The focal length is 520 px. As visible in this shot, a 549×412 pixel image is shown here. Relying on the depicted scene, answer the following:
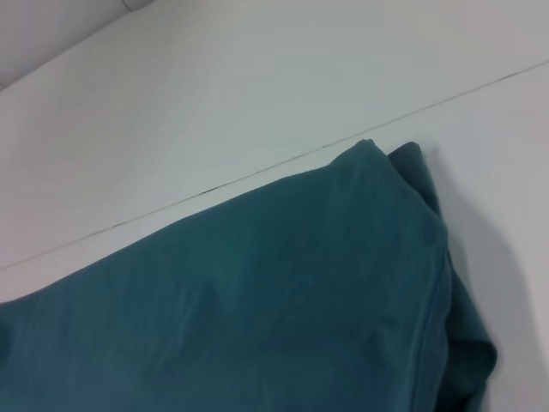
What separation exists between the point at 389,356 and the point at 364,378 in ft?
0.054

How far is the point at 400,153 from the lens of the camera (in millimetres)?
327

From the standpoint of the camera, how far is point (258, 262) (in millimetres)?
325

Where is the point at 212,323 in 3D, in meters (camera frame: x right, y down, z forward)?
(-0.042, 0.072, 0.330)

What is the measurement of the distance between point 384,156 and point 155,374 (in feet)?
0.644

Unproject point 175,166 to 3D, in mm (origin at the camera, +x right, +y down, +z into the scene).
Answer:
(-103, -41, 516)

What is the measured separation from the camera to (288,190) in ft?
1.089

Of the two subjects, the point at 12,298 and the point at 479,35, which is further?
the point at 12,298

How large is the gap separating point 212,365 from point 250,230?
86 millimetres

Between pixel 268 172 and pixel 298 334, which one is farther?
pixel 268 172

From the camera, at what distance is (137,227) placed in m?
0.480

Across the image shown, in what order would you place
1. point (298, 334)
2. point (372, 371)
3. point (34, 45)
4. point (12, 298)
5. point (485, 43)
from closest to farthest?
point (372, 371), point (298, 334), point (485, 43), point (12, 298), point (34, 45)

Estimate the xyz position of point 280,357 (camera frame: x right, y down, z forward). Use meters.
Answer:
(0.000, 0.083, 0.290)

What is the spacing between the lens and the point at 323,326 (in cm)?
28.2

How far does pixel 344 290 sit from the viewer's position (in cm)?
28.4

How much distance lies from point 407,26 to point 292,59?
0.401ft

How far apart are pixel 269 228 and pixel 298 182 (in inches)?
1.38

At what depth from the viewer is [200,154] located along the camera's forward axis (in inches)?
19.88

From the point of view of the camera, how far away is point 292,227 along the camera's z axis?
12.59 inches

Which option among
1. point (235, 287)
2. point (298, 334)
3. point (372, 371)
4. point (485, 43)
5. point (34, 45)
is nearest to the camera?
point (372, 371)

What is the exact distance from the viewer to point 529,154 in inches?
11.79

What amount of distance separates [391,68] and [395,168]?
141 millimetres

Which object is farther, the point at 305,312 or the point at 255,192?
the point at 255,192
